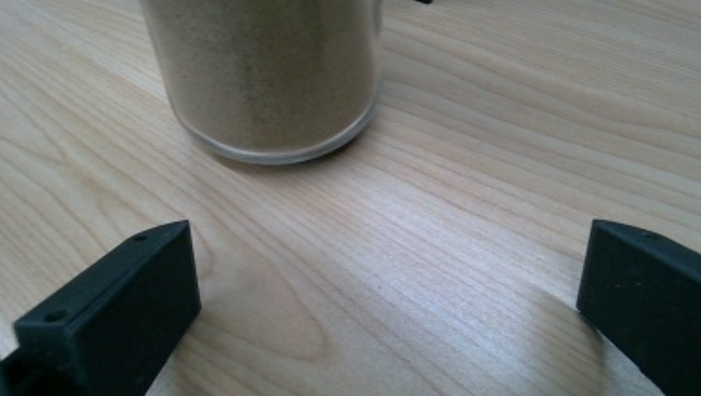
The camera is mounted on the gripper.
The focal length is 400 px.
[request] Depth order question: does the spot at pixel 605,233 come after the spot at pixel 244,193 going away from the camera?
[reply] no
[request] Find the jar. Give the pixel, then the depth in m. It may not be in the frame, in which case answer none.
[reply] 266,69, 0.111 metres
